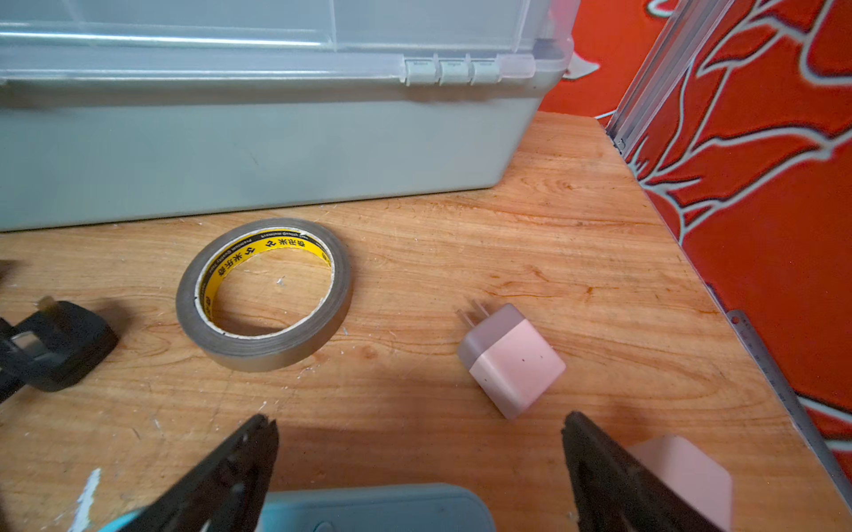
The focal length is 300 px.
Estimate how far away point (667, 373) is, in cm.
19.3
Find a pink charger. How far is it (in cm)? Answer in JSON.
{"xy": [510, 359], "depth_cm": 16.1}
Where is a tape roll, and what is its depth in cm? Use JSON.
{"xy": [276, 350], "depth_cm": 15.8}
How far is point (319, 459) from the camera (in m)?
0.146
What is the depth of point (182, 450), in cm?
14.3
